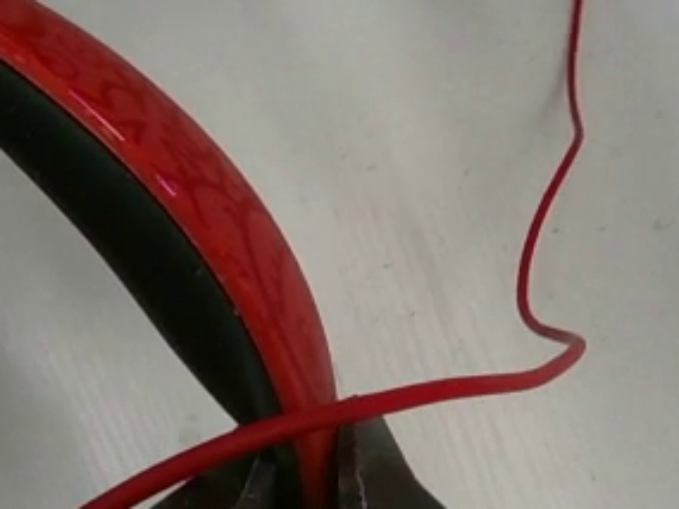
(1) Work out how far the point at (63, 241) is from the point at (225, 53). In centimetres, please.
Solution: 8.6 cm.
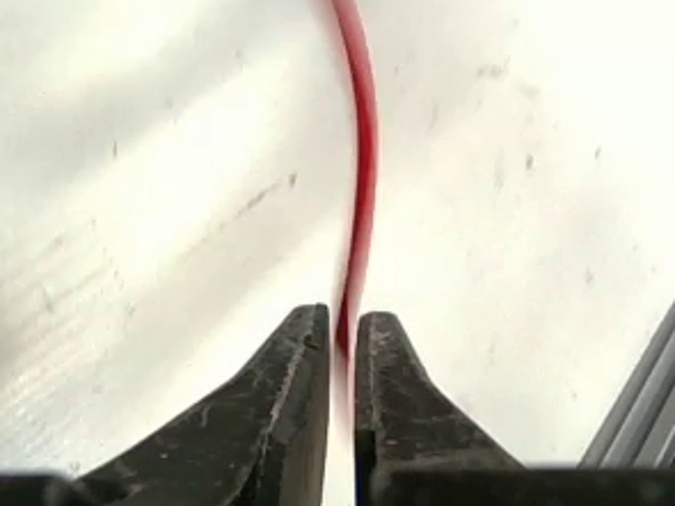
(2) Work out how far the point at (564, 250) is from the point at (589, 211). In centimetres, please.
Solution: 2.6 cm.
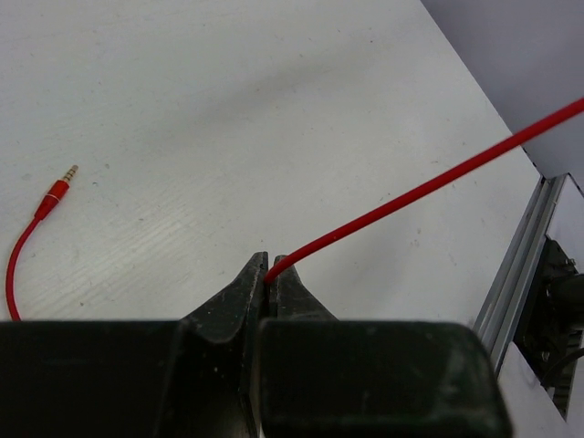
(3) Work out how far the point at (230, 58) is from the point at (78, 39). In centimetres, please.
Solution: 11.2 cm.
